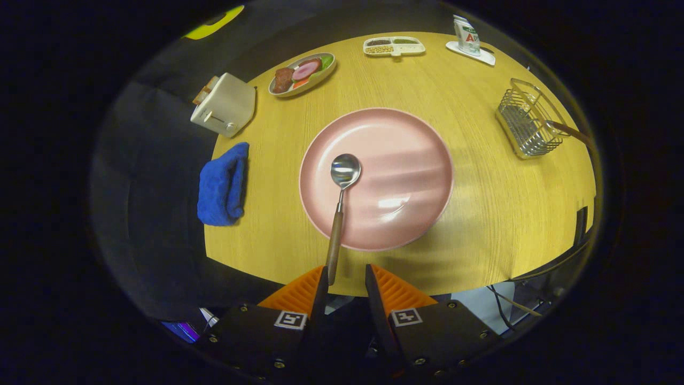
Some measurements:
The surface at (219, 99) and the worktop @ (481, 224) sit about 56.1 centimeters from each other.
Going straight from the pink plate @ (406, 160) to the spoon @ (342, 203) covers 10.6 centimeters.
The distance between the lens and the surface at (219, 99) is 25.7 centimeters.
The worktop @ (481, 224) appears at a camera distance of 16.9 centimeters.
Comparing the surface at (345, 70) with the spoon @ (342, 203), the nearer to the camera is the spoon @ (342, 203).
